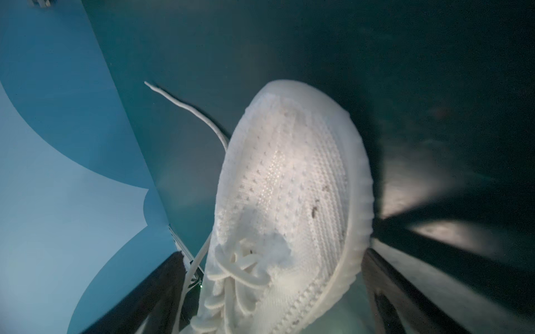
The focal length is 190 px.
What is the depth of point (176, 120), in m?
0.255
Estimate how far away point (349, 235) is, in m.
0.079
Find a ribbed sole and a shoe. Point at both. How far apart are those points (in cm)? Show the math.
Ribbed sole: pixel (307, 95), depth ≈ 8.5 cm
Shoe: pixel (288, 238), depth ≈ 9.3 cm
Difference in the image plane ≈ 6.4 cm
Depth difference = 9.3 - 8.5 = 0.8 cm
Total distance = √(difference in the image plane² + depth difference²) = √(6.4² + 0.8²) = 6.4 cm
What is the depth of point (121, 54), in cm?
35.5
